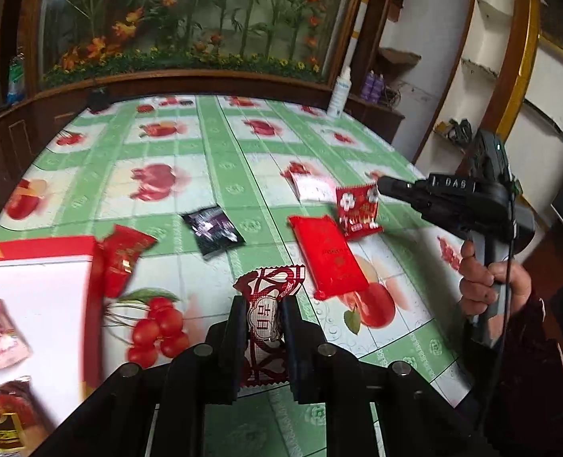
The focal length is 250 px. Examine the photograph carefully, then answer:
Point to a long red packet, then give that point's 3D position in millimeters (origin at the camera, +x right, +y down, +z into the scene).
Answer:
(328, 257), at (45, 28, 235)

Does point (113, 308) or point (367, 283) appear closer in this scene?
point (113, 308)

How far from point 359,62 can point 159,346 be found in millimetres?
1812

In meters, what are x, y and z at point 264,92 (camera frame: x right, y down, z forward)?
(-0.084, -0.771, 1.237)

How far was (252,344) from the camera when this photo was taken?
0.101 metres

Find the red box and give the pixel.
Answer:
(36, 243)

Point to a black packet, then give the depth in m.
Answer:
(212, 231), 0.227 m

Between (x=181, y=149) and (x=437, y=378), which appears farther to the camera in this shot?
(x=181, y=149)

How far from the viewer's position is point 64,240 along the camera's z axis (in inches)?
5.51

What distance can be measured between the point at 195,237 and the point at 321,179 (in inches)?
8.09

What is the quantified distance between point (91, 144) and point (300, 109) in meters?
0.573

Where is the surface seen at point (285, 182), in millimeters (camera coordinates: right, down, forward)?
(6, -65, 344)

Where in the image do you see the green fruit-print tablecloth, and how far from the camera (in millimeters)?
(216,145), 384 millimeters

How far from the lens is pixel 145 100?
516mm

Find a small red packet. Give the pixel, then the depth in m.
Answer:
[124,257], 0.176 m

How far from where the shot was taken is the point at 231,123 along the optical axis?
472 millimetres

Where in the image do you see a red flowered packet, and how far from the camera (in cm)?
(356, 209), 27.8 cm

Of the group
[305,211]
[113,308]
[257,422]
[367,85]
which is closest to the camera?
[257,422]

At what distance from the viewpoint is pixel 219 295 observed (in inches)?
7.62

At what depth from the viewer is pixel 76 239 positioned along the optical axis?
0.471ft

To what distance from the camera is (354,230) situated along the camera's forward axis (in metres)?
0.278

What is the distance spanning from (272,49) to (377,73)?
743 mm

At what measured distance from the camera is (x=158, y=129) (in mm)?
395
